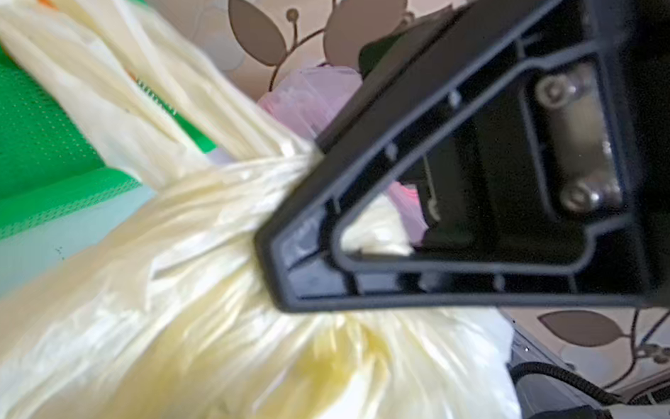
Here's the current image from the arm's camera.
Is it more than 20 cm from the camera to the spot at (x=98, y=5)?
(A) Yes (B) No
(B)
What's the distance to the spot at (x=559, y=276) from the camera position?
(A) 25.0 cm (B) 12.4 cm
(B)
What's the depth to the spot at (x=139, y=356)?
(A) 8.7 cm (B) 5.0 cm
(A)
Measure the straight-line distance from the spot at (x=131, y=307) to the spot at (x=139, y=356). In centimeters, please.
0.9 cm.
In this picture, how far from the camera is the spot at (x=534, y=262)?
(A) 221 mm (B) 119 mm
(B)
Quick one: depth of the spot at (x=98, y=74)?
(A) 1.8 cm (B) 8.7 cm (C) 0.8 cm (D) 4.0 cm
(B)
